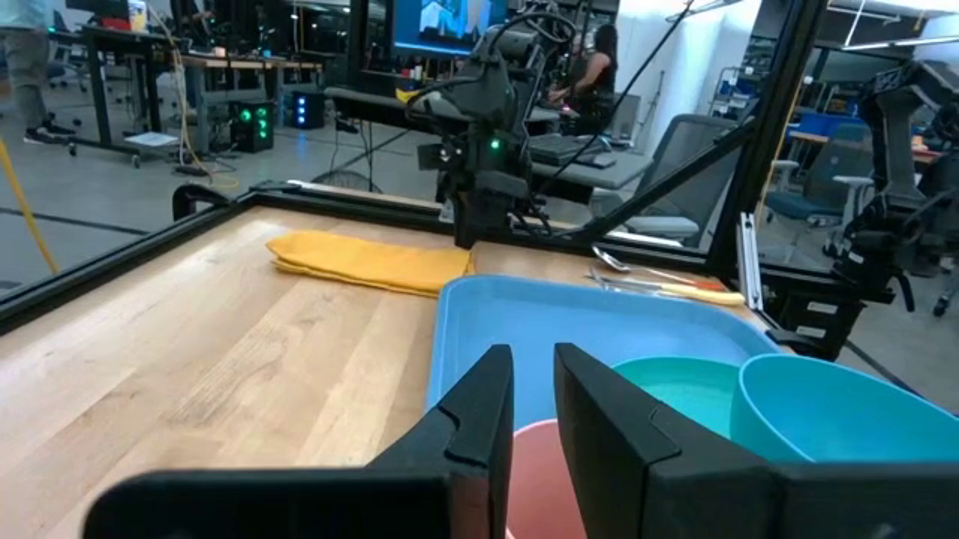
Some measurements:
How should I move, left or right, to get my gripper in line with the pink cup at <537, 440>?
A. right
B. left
A
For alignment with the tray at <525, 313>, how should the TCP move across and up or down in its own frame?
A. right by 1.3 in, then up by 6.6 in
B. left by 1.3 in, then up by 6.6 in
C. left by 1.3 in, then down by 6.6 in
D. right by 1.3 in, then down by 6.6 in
D
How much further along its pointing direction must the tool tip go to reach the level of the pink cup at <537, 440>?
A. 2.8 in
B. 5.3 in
A
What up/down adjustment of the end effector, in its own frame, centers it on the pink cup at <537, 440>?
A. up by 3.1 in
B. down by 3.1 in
B
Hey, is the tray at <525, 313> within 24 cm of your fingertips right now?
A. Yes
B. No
B
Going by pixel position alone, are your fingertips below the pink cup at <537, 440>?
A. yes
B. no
B
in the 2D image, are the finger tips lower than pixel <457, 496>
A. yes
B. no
B
